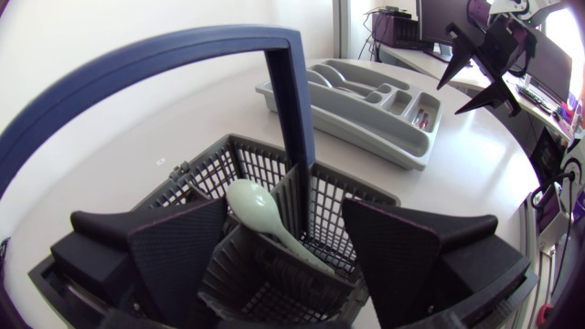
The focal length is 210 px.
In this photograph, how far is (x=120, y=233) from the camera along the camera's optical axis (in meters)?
0.037

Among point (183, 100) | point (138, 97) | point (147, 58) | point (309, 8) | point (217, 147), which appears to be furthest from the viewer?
point (309, 8)

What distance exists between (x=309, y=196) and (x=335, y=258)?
83mm

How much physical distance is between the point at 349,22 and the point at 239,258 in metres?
0.864

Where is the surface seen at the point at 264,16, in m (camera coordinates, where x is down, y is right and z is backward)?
(-0.529, -0.077, -0.707)

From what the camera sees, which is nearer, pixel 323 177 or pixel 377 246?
pixel 377 246

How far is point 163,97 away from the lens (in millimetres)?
556

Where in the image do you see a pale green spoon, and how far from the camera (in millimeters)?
(257,209), 109 millimeters

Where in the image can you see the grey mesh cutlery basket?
(206, 174)

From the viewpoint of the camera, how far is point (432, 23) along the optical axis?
0.714 metres

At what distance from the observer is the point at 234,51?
0.205 ft

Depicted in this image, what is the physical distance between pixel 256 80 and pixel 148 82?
34.3 centimetres

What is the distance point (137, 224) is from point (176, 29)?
0.658 m

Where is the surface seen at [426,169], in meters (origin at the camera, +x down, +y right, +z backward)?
(0.033, 0.227, -0.274)

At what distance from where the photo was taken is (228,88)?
23.86 inches

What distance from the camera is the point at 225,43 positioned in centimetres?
5.8

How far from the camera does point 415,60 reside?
0.789m

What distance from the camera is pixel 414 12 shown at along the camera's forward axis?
1.297 metres

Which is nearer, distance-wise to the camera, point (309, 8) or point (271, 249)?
point (271, 249)
